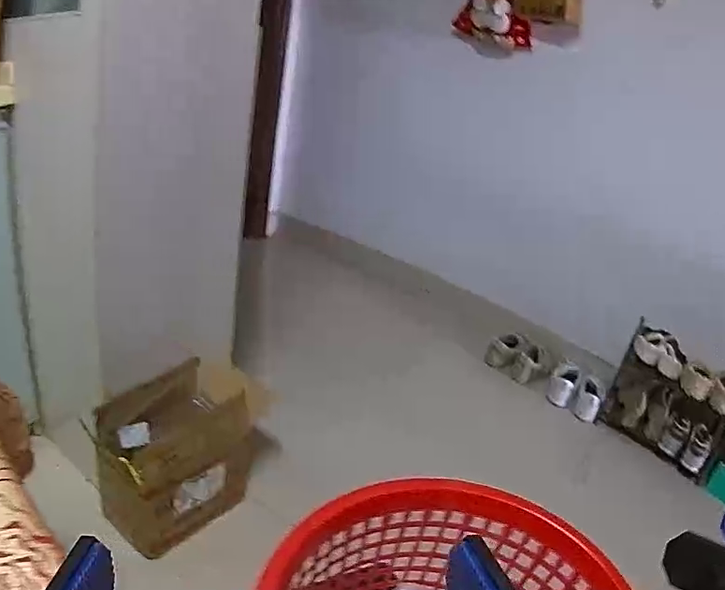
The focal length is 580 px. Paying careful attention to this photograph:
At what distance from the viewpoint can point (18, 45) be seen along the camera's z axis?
0.768m

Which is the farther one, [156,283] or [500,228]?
[500,228]

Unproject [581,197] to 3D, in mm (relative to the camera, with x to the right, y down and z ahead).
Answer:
(702, -331, 1747)

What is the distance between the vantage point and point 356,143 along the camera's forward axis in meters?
2.176

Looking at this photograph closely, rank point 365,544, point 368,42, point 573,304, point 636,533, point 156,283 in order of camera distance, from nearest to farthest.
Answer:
point 365,544 < point 156,283 < point 636,533 < point 573,304 < point 368,42

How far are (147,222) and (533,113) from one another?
134.7 centimetres

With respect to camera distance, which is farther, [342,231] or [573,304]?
[342,231]

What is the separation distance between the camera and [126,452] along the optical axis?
3.037 ft

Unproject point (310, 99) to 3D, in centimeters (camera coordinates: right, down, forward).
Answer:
(-18.7, -78.8, 222.5)

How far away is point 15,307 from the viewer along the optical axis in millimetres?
980

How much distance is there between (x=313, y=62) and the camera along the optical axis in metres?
2.159

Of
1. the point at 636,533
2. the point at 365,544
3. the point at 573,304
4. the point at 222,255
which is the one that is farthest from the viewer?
the point at 573,304

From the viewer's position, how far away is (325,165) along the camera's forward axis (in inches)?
89.97

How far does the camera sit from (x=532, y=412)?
1.616 m

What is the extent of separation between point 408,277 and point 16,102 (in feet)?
5.163

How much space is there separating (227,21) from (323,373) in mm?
1009

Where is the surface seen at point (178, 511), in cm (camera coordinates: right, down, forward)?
(-32.6, 38.2, 93.8)

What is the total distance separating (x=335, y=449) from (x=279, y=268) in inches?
38.99

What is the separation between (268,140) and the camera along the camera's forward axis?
7.450 feet

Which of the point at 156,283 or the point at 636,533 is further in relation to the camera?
the point at 636,533

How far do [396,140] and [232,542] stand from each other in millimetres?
1539

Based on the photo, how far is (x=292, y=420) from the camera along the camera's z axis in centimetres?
138.1

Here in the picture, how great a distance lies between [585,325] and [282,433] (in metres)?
1.102
